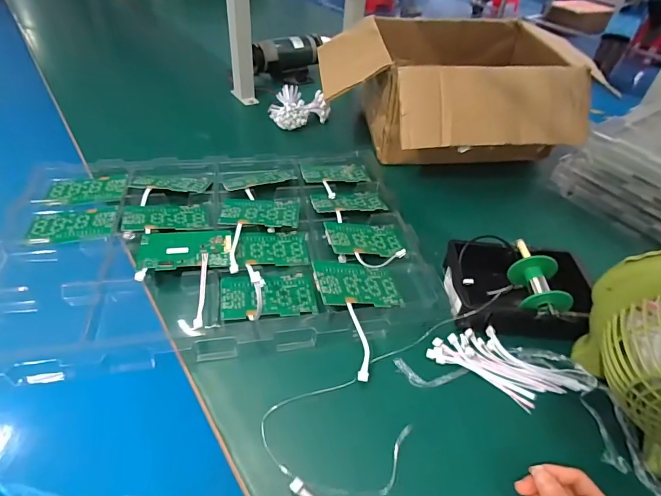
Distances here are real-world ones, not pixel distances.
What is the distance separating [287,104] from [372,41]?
23.2 cm

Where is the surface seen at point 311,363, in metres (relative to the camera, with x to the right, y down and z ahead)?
(-0.024, 0.146, 0.501)

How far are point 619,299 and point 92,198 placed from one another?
793 millimetres

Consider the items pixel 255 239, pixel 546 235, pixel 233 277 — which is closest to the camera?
pixel 233 277

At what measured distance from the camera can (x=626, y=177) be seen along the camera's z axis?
2.361ft

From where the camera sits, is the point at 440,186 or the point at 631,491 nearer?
the point at 631,491

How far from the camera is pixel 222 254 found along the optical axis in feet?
1.968

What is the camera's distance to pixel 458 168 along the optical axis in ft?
3.000

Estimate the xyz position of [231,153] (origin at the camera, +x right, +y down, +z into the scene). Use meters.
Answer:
(-0.269, -0.256, 1.073)

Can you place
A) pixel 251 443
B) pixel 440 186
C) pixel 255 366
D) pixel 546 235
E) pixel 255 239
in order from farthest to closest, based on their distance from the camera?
pixel 440 186 > pixel 546 235 > pixel 255 239 > pixel 255 366 > pixel 251 443

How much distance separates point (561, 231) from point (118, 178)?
855 millimetres

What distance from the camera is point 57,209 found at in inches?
26.52

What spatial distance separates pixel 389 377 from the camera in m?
0.497

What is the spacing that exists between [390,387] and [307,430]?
4.47 inches

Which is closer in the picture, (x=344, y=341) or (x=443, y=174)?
(x=344, y=341)

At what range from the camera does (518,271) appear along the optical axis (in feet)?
1.880

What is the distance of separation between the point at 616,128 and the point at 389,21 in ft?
1.785

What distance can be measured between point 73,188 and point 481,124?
756 mm

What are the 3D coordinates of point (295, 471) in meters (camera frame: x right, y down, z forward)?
(-0.038, 0.243, 0.431)

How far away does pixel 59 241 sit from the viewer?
0.614 metres

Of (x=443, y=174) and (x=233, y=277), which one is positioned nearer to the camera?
(x=233, y=277)

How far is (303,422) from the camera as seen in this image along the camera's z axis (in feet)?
1.504

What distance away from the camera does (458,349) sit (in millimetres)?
530
